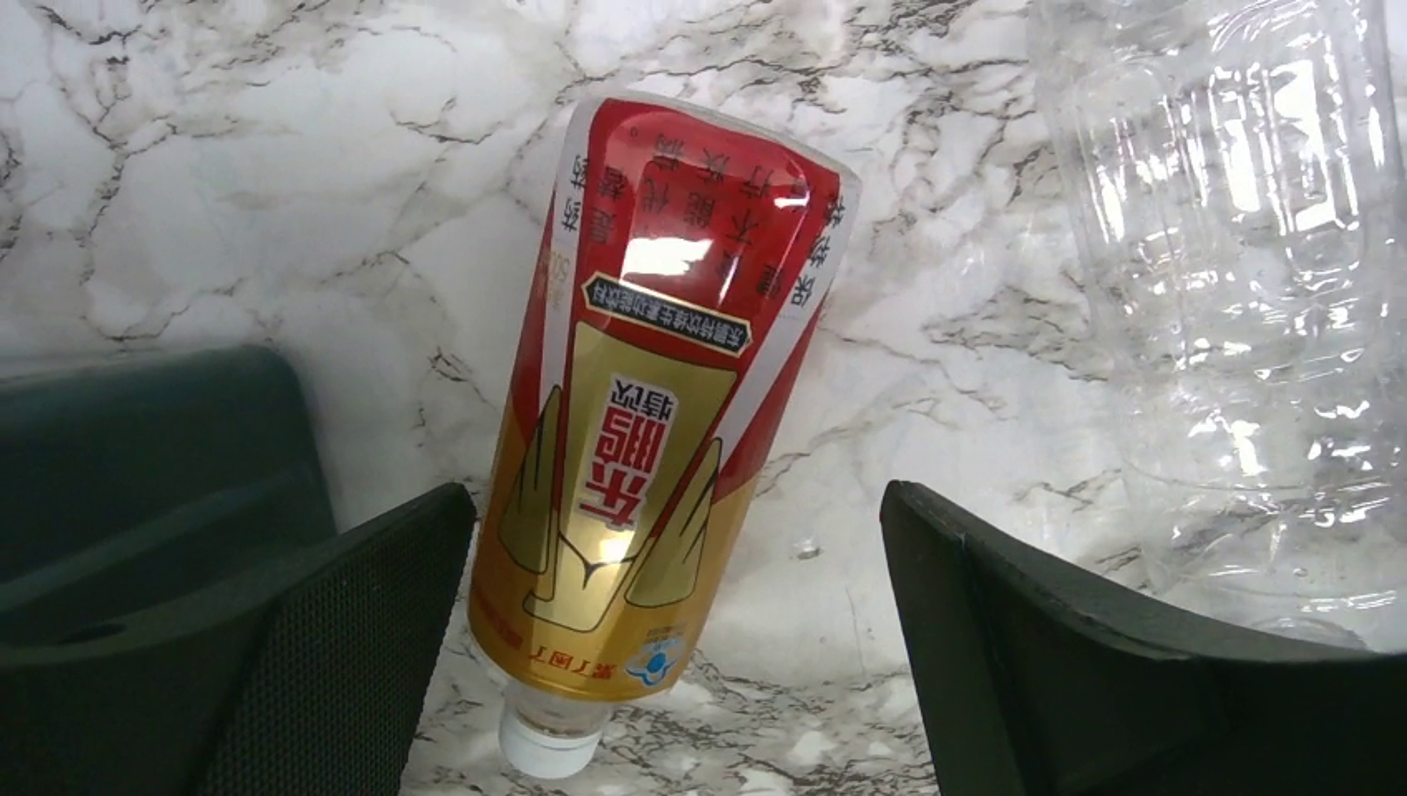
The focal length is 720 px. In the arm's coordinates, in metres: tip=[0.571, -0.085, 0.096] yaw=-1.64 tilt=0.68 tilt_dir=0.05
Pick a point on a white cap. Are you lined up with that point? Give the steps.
White cap: pixel (545, 755)
Where the gripper would land if lowered vertically: (681, 481)
Error right in the image ≈ -0.042 m
Error up in the image ≈ -0.089 m
Image right, in the arm's axes = (cos(yaw), sin(yaw)) = (cos(-1.64), sin(-1.64)) = (-0.069, -0.998)
Image up, in the arm's axes = (-sin(yaw), cos(yaw)) = (0.998, -0.069)
Move = error right * image right + error up * image up = -0.042 * (-0.069, -0.998) + (-0.089) * (0.998, -0.069) = (-0.086, 0.048) m
Target = tip + move = (0.571, -0.085) + (-0.086, 0.048) = (0.485, -0.037) m
Length of the move = sqrt((-0.086)^2 + 0.048^2) = 0.098 m
Lined up (within 0.02 m)? 0.098 >= 0.02, so no
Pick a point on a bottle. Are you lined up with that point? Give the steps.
Bottle: pixel (701, 216)
Where the gripper would land if lowered vertically: (681, 481)
Error right in the image ≈ 0.005 m
Error up in the image ≈ 0.056 m
Image right, in the arm's axes = (cos(yaw), sin(yaw)) = (cos(-1.64), sin(-1.64)) = (-0.069, -0.998)
Image up, in the arm's axes = (-sin(yaw), cos(yaw)) = (0.998, -0.069)
Move = error right * image right + error up * image up = 0.005 * (-0.069, -0.998) + 0.056 * (0.998, -0.069) = (0.056, -0.009) m
Target = tip + move = (0.571, -0.085) + (0.056, -0.009) = (0.627, -0.094) m
Length of the move = sqrt(0.056^2 + (-0.009)^2) = 0.057 m
Lined up (within 0.02 m)? 0.057 >= 0.02, so no
